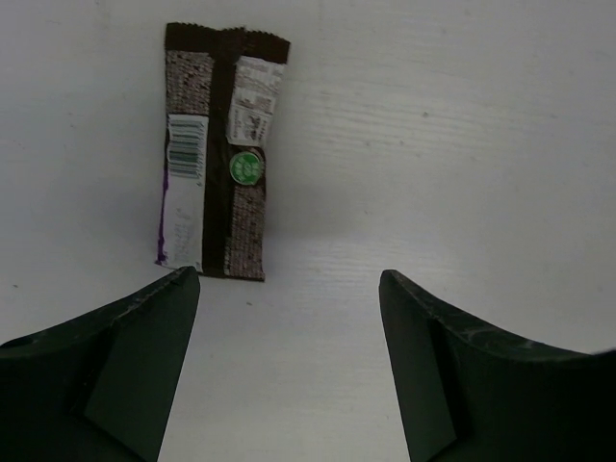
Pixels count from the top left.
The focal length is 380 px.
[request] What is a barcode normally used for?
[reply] It is scanned to identify a product, for example at a checkout.
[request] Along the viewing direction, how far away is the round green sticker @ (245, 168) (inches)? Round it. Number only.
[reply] 8
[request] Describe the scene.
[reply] A small dark brown wrapped packet lies on a plain, pale surface in dim light. It has white label areas, a barcode and a round green mark. Two black gripper fingers reach in from the bottom corners of the view.
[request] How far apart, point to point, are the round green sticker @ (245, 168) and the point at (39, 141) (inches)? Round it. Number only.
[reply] 4
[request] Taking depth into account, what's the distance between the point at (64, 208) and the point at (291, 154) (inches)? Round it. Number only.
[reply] 5
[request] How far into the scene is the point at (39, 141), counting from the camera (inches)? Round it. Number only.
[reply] 8
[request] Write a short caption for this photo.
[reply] A robot gripper hovers near a small brown wrapped packet on a pale surface.
